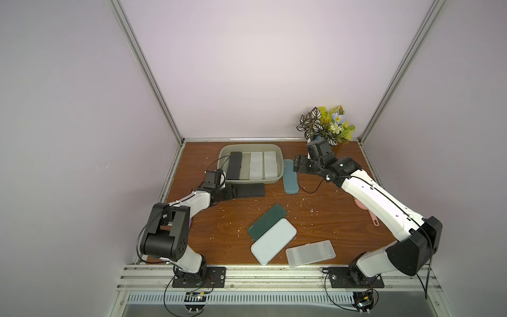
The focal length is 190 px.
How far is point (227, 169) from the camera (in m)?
1.062
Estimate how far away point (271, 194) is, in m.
0.988
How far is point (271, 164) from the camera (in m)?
1.076
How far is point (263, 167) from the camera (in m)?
1.072
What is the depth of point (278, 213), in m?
0.913
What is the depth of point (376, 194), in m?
0.478
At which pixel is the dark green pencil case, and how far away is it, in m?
(272, 217), 0.898 m
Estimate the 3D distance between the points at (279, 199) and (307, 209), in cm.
14.5
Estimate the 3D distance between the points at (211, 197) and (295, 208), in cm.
44.0
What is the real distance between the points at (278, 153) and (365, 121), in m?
0.558
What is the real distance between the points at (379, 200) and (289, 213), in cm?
51.0
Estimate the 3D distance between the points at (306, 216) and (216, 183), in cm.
45.5
